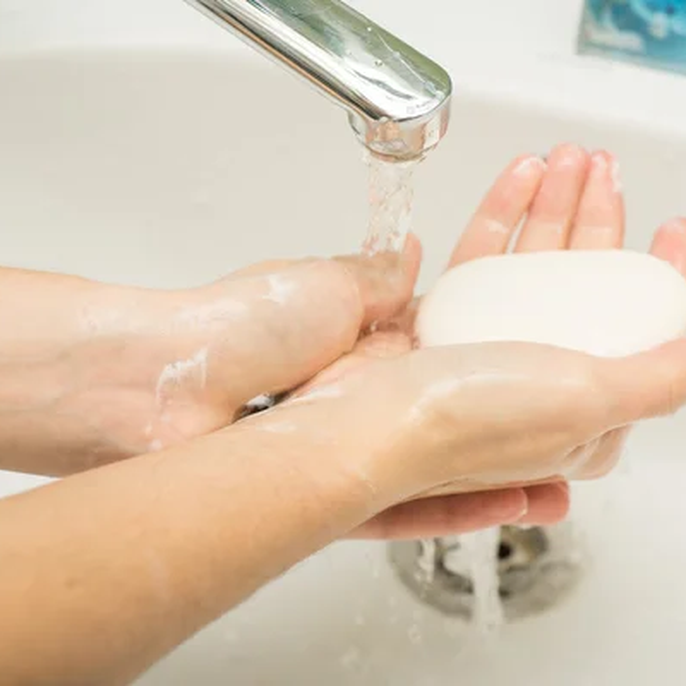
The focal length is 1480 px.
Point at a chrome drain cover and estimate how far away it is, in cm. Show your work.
Pixel: (517, 570)
Edge pixels: (398, 575), (582, 566)
Apparent span = √((582 - 398)² + (575 - 566)²) = 184 px
Real span ≈ 6.7 cm
Depth = focal length · real span / apparent span = 1480 · 6.7 / 184 = 53.9 cm
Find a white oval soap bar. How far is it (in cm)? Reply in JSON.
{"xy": [559, 302], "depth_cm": 45.2}
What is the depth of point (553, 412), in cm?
39.4
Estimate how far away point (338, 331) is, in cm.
44.0
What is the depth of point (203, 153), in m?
0.570
